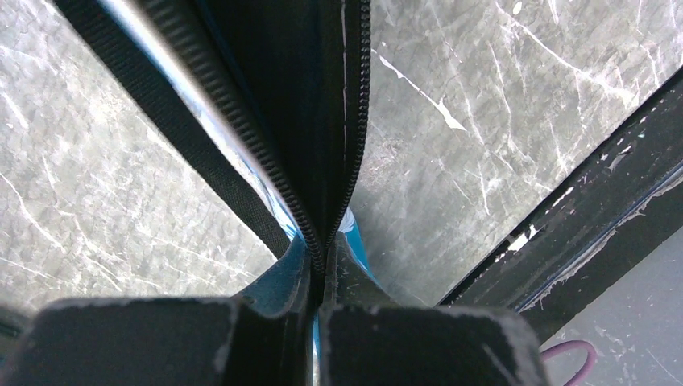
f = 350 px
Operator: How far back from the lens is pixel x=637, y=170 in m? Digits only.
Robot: 0.297
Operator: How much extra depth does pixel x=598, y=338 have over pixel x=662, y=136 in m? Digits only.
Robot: 0.080
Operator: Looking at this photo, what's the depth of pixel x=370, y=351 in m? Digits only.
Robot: 0.031
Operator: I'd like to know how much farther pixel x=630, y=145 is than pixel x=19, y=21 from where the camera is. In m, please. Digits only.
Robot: 0.063
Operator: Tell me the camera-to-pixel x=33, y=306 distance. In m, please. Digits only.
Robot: 0.308
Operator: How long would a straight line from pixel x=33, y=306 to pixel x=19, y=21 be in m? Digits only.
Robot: 0.239
